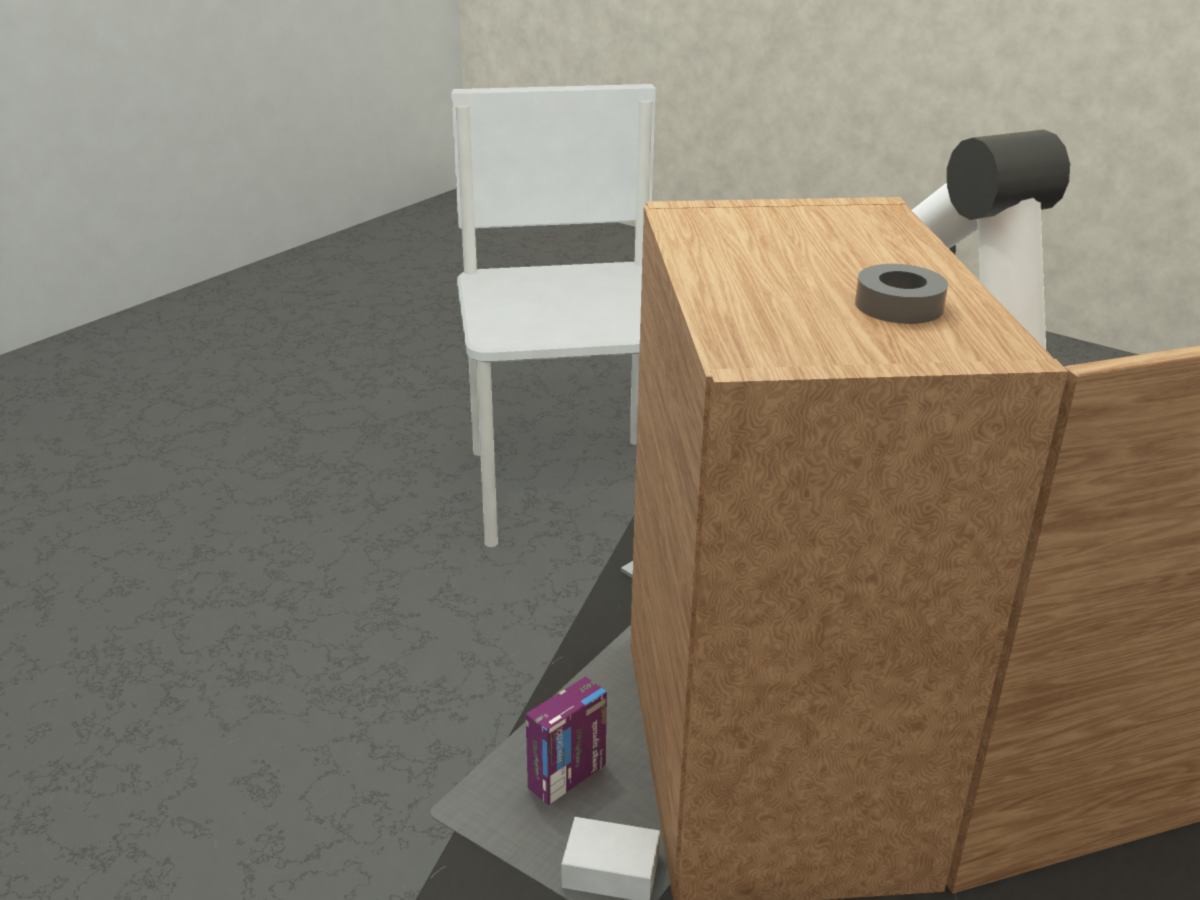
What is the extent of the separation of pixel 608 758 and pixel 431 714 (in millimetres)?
1009

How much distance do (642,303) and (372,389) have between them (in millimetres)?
2158

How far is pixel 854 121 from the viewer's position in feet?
11.561

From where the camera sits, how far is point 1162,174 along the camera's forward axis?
121.13 inches

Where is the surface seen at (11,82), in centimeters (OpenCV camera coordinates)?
(-152.2, -95.0, 302.2)

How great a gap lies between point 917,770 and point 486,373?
150.1 centimetres

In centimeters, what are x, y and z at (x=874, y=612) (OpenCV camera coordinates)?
(18.7, 11.1, 79.7)

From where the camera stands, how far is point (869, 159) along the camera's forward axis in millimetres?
3545

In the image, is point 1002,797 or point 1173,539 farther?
point 1002,797

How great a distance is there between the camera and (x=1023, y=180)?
41.39 inches

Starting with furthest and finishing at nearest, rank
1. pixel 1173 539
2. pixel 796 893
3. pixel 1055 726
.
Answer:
pixel 796 893 > pixel 1055 726 > pixel 1173 539

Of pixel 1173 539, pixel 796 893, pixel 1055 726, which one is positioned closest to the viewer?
pixel 1173 539

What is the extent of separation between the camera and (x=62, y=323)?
334.9 cm

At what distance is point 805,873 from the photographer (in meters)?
0.927

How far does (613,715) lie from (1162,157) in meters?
2.630

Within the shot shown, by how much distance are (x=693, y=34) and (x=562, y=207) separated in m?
1.497

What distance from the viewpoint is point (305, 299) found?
3579 mm

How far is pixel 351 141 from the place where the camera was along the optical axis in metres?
4.024

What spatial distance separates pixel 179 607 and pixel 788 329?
1.819m

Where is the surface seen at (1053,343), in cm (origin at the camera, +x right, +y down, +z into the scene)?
(130.4, -30.6, 336.1)

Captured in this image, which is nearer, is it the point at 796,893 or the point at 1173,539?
the point at 1173,539

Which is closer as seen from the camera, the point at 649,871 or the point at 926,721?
the point at 926,721

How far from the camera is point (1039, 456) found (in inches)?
29.29
